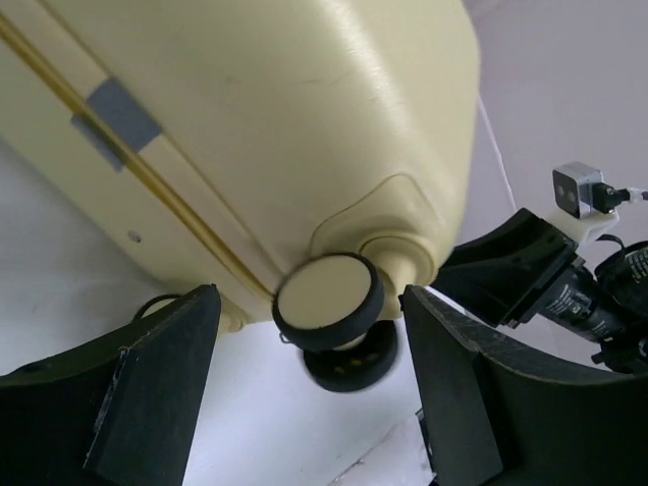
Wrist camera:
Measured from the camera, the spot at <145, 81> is 7.2 inches away.
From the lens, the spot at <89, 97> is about 7.3 inches away.
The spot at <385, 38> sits 7.9 inches from the camera.
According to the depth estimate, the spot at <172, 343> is 4.1 inches from the camera.
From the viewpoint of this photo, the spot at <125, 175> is 8.4 inches away.
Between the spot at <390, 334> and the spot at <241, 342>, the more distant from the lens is the spot at <241, 342>.
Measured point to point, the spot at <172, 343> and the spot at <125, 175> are 5.6 inches apart.
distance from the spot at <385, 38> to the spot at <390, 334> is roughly 5.9 inches
